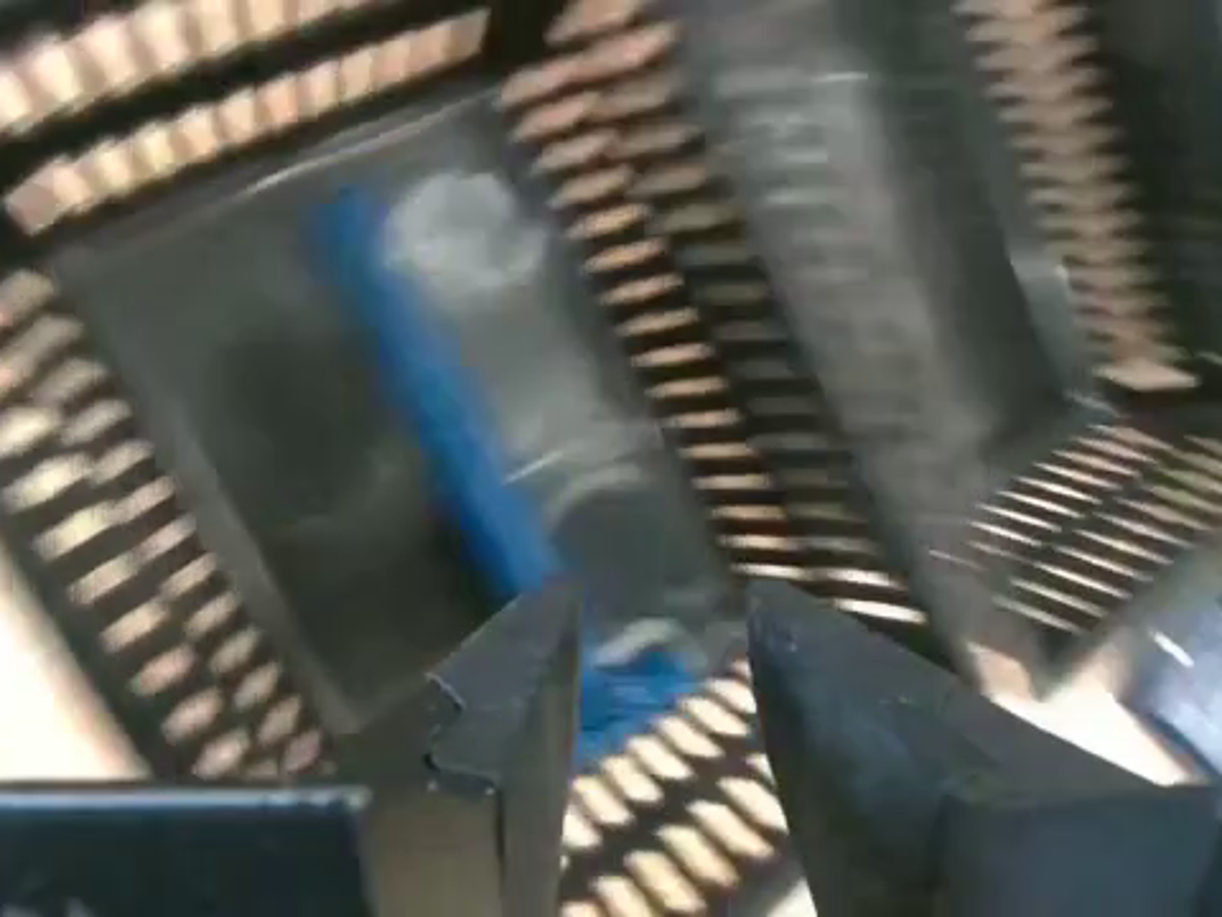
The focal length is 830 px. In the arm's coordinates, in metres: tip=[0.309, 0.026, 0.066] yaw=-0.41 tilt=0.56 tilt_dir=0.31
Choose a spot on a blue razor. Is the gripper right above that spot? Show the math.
Blue razor: at (446, 436)
Spot straight below the gripper: (521, 570)
Gap right in the image: about -0.013 m
Gap up in the image: about 0.026 m
Image right, in the arm's axes = (cos(yaw), sin(yaw)) = (cos(-0.41), sin(-0.41)) = (0.917, -0.399)
Image up, in the arm's axes = (-sin(yaw), cos(yaw)) = (0.399, 0.917)
Move = gap right * image right + gap up * image up = -0.013 * (0.917, -0.399) + 0.026 * (0.399, 0.917) = (-0.002, 0.029) m
Goal = tip + move = (0.309, 0.026) + (-0.002, 0.029) = (0.307, 0.055) m
Distance to move = sqrt((-0.002)^2 + 0.029^2) = 0.029 m
Lined up (within 0.02 m)? 0.029 >= 0.02, so no
